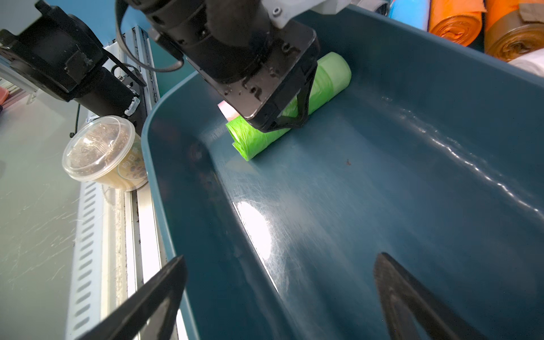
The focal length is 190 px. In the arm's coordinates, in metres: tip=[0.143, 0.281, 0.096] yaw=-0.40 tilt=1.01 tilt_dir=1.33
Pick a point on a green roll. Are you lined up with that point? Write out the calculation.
Green roll: at (254, 137)
Where the gripper would land, going straight down: (300, 276)
Offset right in the image ≈ -0.037 m
Offset up in the image ≈ 0.121 m
Image right, in the arm's axes = (cos(yaw), sin(yaw)) = (cos(-0.40), sin(-0.40)) = (0.921, -0.389)
Image up, in the arm's axes = (-sin(yaw), cos(yaw)) = (0.389, 0.921)
Move = offset right × image right + offset up × image up = -0.037 × (0.921, -0.389) + 0.121 × (0.389, 0.921) = (0.013, 0.126) m
Goal = tip + move = (0.143, 0.281) + (0.013, 0.126) = (0.156, 0.407) m
Length of the move = √(0.013² + 0.126²) = 0.127 m
Lined up (within 0.02 m)? 0.127 ≥ 0.02, so no
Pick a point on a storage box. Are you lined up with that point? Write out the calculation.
Storage box: at (412, 87)
Where the gripper would land, going straight down: (300, 276)
Offset right in the image ≈ 0.122 m
Offset up in the image ≈ 0.148 m
Image right, in the arm's axes = (cos(yaw), sin(yaw)) = (cos(-0.40), sin(-0.40)) = (0.921, -0.389)
Image up, in the arm's axes = (-sin(yaw), cos(yaw)) = (0.389, 0.921)
Move = offset right × image right + offset up × image up = 0.122 × (0.921, -0.389) + 0.148 × (0.389, 0.921) = (0.170, 0.089) m
Goal = tip + move = (0.143, 0.281) + (0.170, 0.089) = (0.313, 0.370) m
Length of the move = √(0.170² + 0.089²) = 0.192 m
Lined up (within 0.02 m)? 0.192 ≥ 0.02, so no
